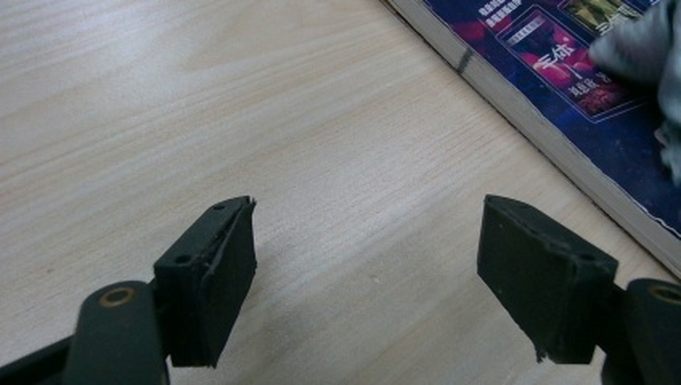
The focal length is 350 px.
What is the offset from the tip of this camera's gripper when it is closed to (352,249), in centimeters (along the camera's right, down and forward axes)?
(-0.5, 1.2, 0.6)

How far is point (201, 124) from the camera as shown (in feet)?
0.447

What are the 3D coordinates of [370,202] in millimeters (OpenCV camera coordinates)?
(11, 4, 128)

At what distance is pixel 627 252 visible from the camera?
128 mm

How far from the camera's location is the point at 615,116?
142 mm

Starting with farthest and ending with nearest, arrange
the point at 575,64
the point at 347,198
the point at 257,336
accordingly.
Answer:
the point at 575,64, the point at 347,198, the point at 257,336

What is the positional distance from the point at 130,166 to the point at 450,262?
0.119 meters

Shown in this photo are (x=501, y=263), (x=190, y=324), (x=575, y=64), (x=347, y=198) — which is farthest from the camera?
(x=575, y=64)

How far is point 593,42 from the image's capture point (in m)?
0.163

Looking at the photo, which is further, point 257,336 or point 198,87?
point 198,87

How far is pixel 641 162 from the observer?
0.132 m

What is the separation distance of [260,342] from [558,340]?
7.8cm

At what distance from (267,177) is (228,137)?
0.023m

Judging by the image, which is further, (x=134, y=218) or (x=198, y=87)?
(x=198, y=87)

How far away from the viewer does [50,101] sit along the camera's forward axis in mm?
134

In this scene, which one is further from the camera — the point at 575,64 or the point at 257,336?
the point at 575,64

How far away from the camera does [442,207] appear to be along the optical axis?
13.0 cm

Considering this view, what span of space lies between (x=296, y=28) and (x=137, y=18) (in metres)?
0.072

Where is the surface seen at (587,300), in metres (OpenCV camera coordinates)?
(0.045, 0.020, 0.063)

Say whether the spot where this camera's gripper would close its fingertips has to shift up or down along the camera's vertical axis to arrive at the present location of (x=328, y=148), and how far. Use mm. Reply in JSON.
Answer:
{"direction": "up", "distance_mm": 25}

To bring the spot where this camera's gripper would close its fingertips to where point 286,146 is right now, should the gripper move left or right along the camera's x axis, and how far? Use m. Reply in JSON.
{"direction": "left", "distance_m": 0.030}

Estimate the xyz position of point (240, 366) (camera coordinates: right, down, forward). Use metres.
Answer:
(-0.029, 0.051, 0.101)

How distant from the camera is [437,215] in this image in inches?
5.06

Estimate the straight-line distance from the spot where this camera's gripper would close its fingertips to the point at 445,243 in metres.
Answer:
0.032

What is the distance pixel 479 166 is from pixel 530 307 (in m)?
0.076

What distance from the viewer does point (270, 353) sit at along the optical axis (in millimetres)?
104

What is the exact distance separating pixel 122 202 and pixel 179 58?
69 mm
